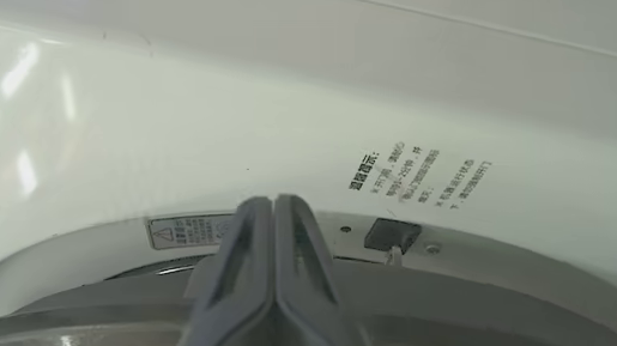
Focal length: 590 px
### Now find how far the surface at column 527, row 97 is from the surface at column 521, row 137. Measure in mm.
17 mm.

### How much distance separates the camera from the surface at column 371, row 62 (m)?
0.195 m.

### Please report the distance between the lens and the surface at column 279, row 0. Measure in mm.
203 mm.

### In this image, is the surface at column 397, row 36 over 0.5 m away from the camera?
No.

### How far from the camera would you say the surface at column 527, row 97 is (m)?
0.205 m.

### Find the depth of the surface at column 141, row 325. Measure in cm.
21.2 cm.

